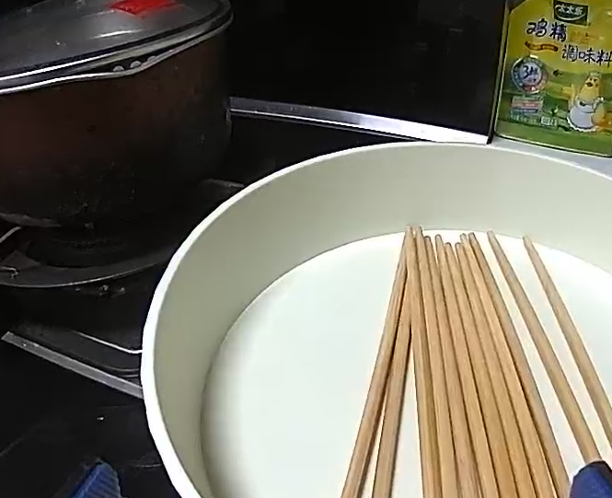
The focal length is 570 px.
> Estimate how far the dark lidded pot at 89,122 lies from the wooden chopsticks at 467,435 in the physical scene. Give it in centimeters. Just the number.
23.5
> What distance is the dark lidded pot at 89,122 from the camera at? Give it in centimeters. Just the number.
27.1
> The spot at pixel 360,60 or the wooden chopsticks at 467,435: which one is farther away from the camera?
spot at pixel 360,60
> Need depth of the spot at pixel 449,214 from the camera. Give it in centimeters. Just the number.
34.1
> Estimate the distance from the camera to the spot at pixel 258,19. Give it in centimeters. Just the number.
54.7
> Which is farther from the spot the photo was taken from, the spot at pixel 497,411 or the spot at pixel 193,0?
spot at pixel 193,0
